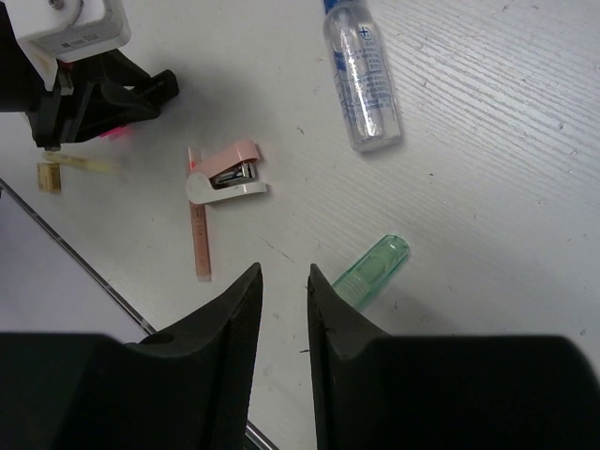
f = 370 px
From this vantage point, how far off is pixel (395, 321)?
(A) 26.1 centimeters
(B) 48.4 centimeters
(A)
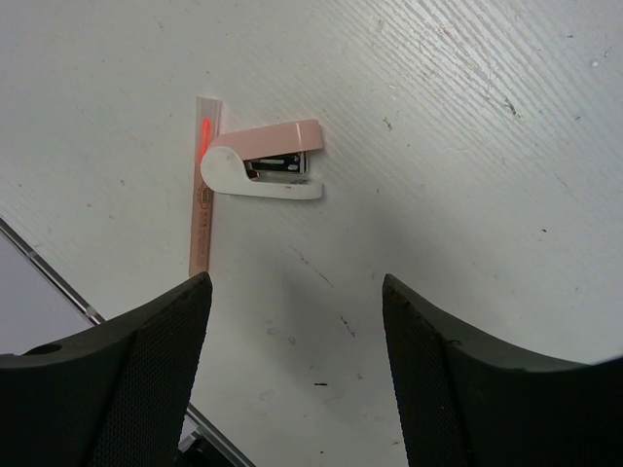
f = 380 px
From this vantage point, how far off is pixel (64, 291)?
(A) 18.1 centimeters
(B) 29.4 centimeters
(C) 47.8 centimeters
(B)
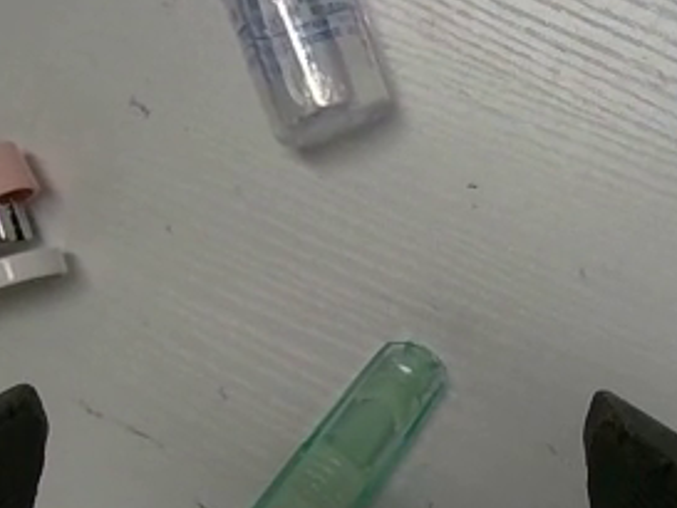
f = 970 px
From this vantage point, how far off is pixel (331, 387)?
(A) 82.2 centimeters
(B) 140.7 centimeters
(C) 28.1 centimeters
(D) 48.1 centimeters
(C)
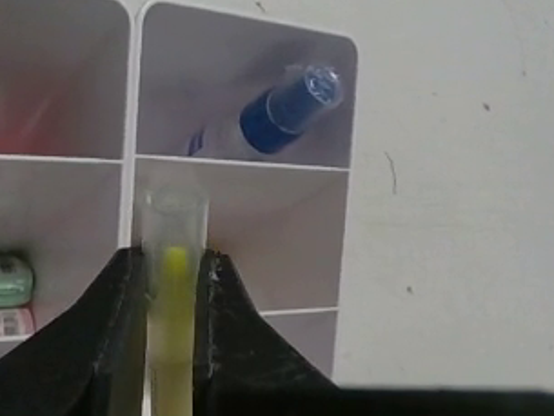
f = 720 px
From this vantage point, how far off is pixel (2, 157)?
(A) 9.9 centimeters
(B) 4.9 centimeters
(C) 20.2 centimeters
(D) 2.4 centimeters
(C)
